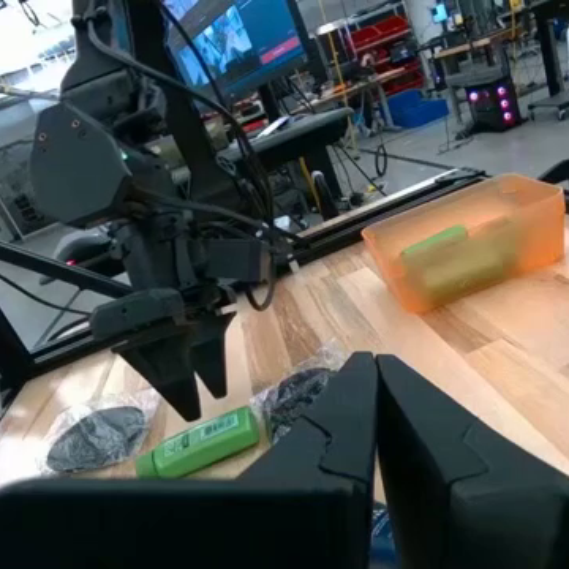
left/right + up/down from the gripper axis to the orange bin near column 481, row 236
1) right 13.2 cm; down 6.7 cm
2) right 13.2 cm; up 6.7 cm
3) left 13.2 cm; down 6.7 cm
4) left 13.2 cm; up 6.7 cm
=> 1
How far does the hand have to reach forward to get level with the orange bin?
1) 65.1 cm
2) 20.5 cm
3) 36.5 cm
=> 3
